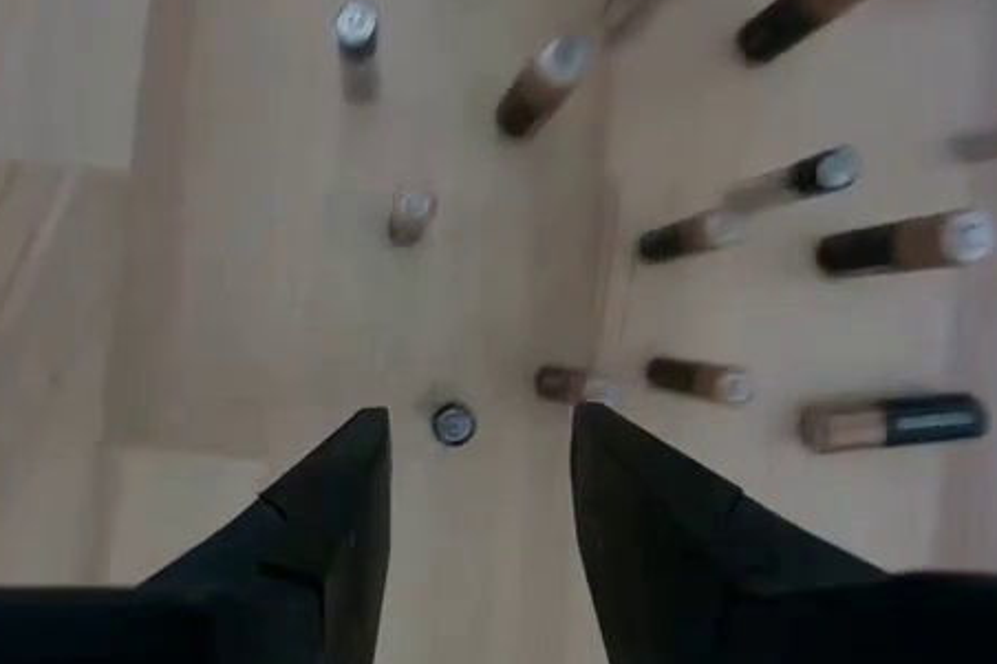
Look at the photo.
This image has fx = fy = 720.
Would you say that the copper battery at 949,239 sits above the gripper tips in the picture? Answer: Yes.
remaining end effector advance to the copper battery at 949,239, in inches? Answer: Roughly 2.6 in.
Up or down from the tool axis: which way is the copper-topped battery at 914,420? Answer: Down.
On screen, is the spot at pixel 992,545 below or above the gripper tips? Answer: Below.
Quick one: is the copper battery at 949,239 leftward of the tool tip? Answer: No.
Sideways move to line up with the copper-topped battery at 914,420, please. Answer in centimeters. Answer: Right by 13.6 cm.
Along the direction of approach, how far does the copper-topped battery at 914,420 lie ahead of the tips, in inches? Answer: Roughly 3.3 in.
